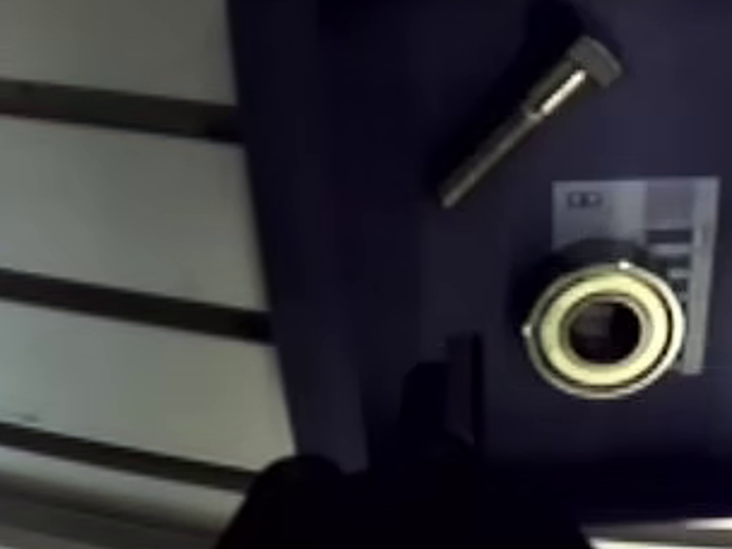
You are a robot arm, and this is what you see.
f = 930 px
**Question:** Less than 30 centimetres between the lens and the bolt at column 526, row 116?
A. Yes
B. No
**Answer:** A

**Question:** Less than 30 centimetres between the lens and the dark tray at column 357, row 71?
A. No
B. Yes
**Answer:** B

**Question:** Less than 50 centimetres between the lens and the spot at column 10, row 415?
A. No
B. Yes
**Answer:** B

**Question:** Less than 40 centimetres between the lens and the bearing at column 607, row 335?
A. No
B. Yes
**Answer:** B

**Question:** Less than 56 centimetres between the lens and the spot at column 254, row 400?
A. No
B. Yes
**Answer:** B

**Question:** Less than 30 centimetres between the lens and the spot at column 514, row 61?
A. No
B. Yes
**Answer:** B

